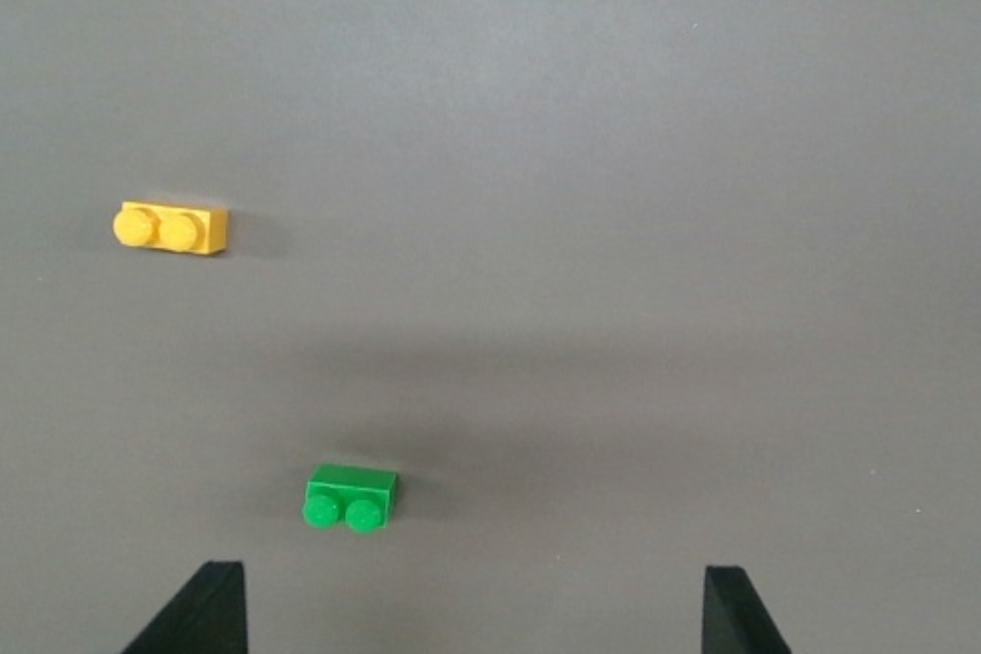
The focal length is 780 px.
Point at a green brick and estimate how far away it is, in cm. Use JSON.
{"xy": [354, 495], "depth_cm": 58.9}
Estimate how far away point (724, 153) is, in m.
0.593
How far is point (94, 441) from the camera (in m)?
0.616
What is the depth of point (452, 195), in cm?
59.2
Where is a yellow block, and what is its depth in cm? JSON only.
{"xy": [142, 225], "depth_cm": 54.0}
